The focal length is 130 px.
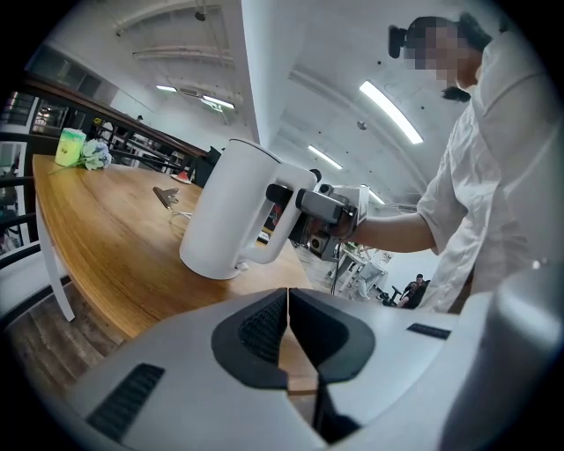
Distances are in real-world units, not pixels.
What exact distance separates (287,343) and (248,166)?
27.8 cm

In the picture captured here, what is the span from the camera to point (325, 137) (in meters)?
3.463

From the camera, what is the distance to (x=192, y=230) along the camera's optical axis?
20.0cm

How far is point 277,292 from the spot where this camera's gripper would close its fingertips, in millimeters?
19

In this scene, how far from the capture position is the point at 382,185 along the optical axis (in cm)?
399.0

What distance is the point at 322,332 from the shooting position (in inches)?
2.57

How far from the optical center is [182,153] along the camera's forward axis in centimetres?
104.3

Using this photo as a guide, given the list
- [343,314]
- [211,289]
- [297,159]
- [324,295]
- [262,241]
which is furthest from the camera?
[297,159]

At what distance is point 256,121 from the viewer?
2.143 meters

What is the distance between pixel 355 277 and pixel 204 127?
279.44 inches

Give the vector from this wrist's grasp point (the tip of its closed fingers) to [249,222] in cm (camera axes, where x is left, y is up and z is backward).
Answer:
(6.1, 5.8, -9.9)

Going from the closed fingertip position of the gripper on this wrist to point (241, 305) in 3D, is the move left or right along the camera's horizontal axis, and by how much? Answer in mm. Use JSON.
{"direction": "left", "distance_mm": 34}

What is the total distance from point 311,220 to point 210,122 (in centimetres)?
589.6

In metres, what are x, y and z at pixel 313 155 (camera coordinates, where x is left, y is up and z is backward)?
(-1.126, 2.606, -4.556)

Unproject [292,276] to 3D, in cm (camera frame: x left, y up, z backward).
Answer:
(-2.9, -16.3, -40.8)

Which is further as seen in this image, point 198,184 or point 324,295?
point 198,184

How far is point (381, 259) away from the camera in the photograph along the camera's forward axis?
340.5cm

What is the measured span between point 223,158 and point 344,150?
4.477 meters

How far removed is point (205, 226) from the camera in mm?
194

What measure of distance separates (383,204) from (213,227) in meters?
5.864

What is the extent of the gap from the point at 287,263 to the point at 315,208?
362 millimetres

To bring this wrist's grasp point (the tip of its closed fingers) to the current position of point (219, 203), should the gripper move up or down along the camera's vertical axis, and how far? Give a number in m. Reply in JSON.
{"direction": "up", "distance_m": 0.087}

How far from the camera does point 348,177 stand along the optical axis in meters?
4.781

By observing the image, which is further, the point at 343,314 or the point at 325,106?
the point at 325,106

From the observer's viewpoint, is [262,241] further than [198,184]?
No

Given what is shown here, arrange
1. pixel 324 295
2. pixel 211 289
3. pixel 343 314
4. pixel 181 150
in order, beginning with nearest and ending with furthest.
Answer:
pixel 343 314 < pixel 324 295 < pixel 211 289 < pixel 181 150

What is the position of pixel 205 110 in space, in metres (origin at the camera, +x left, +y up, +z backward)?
(2.868, 4.277, -3.605)
